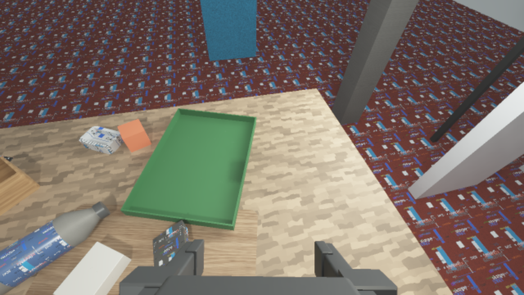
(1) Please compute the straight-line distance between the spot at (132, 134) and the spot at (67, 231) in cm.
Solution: approximately 21.6 cm
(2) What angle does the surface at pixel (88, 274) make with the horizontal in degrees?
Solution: approximately 0 degrees
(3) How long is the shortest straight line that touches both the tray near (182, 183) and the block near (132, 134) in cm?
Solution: approximately 3.0 cm
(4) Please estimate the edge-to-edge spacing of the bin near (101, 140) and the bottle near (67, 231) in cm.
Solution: approximately 14.6 cm
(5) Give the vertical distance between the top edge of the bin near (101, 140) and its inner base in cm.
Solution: approximately 1.6 cm
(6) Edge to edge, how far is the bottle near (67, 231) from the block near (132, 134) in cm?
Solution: approximately 14.0 cm
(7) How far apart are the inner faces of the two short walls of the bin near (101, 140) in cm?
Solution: approximately 6.4 cm
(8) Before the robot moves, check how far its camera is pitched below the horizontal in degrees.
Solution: approximately 50 degrees
